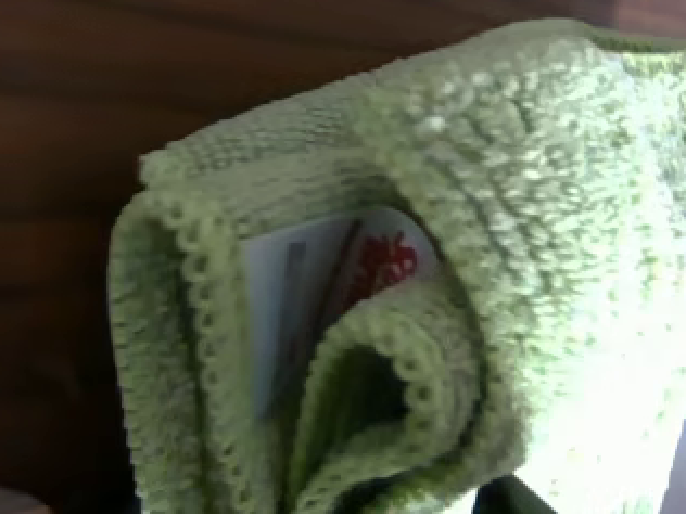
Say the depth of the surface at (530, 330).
0.083 m
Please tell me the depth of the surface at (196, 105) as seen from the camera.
0.092 m
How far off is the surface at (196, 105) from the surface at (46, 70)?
0.021 m
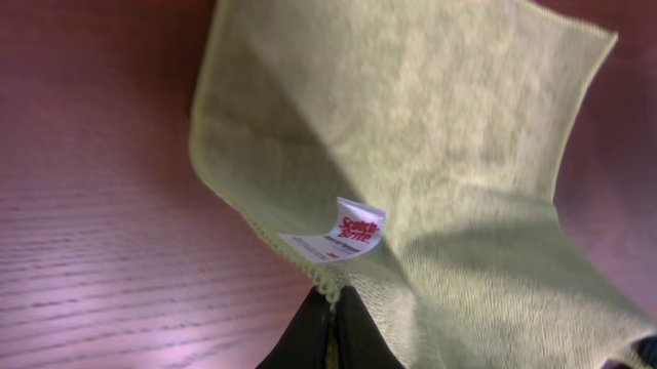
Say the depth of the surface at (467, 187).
0.243 m
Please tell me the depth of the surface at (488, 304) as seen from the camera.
0.225 m
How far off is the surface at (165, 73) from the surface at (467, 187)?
0.205 m
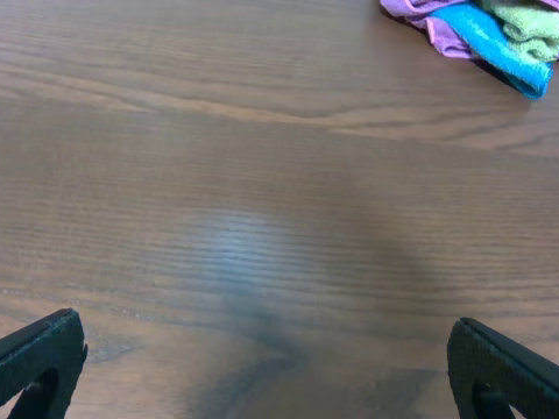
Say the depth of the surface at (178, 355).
0.195 m
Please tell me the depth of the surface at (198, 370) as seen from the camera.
0.192 m
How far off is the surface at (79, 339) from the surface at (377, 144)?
0.264 m
